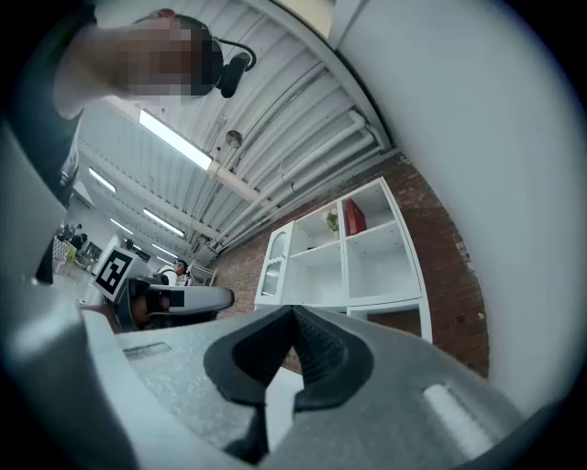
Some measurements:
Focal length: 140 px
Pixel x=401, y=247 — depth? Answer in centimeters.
65.7 cm
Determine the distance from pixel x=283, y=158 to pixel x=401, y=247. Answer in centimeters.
167.8 cm
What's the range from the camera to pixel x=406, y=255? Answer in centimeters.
61.7 cm
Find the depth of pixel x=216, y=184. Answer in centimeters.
223.0 cm
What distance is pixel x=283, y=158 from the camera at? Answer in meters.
1.714 m
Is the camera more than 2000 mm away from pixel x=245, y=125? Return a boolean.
False
